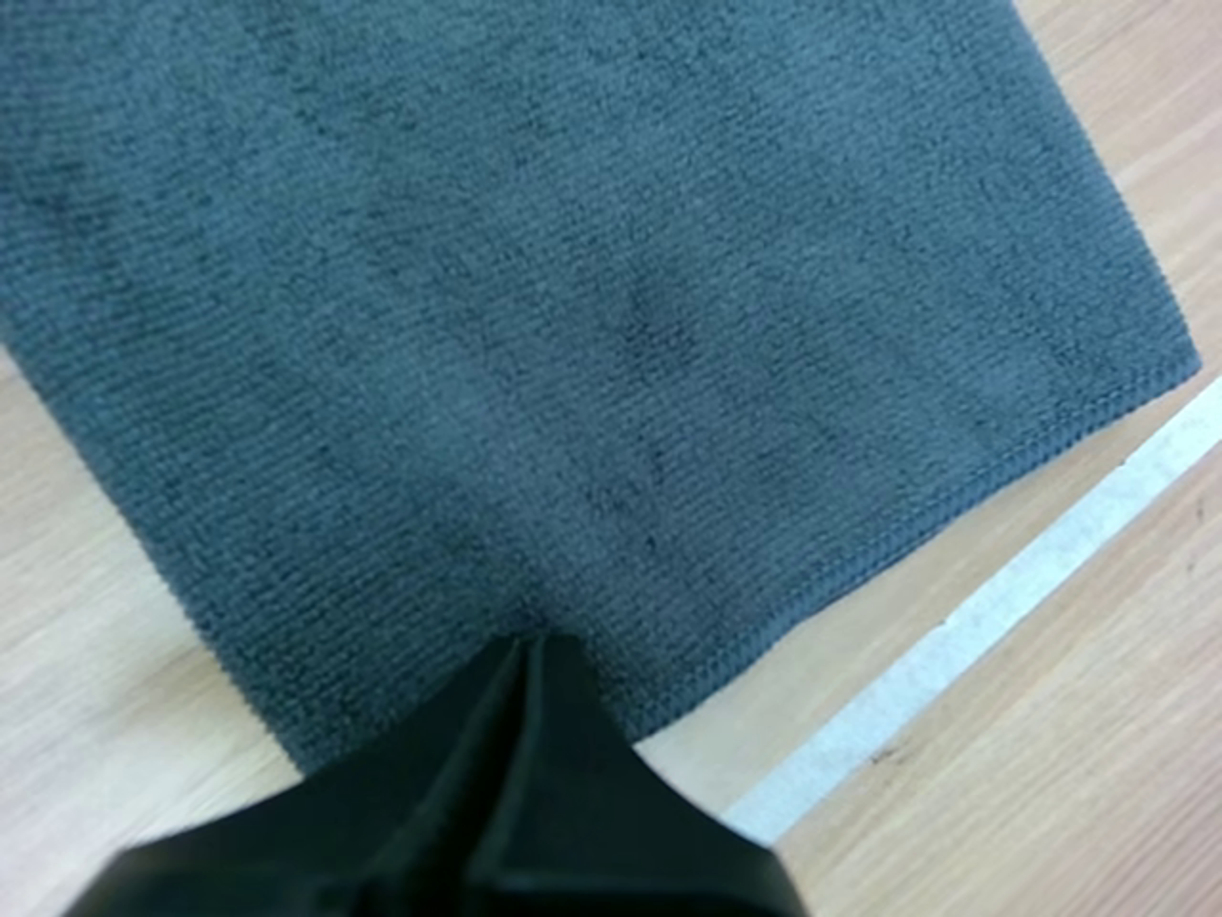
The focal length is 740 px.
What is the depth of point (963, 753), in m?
0.159
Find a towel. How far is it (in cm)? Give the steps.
Location: (575, 287)
Edges: (31, 383), (1179, 383)
Apparent size = 1179 − 31 = 1148 px
Real size ≈ 20.6 cm
Depth = focal length × real size / apparent size = 740 × 20.6 / 1148 = 13.3 cm
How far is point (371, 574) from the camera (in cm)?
11.7
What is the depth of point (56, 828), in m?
0.122
